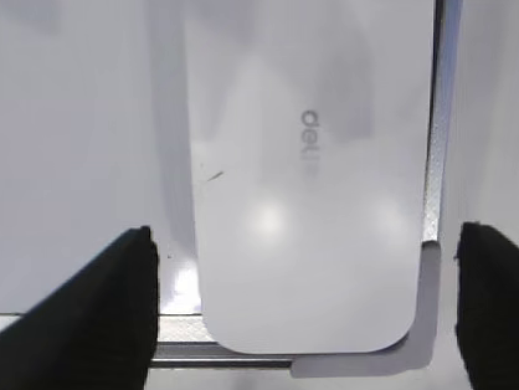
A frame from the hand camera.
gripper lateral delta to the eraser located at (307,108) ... Right 0.1 cm.
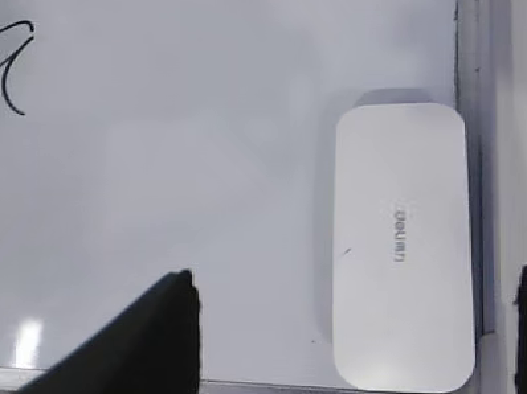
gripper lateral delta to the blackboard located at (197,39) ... Left 8.3 cm.
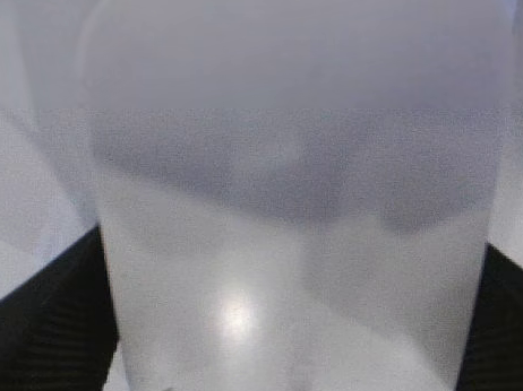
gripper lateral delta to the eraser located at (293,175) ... Right 0.3 cm.
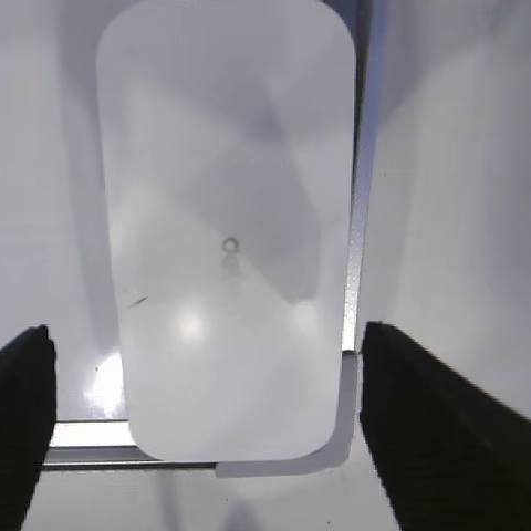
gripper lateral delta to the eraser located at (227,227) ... Right 0.6 cm.
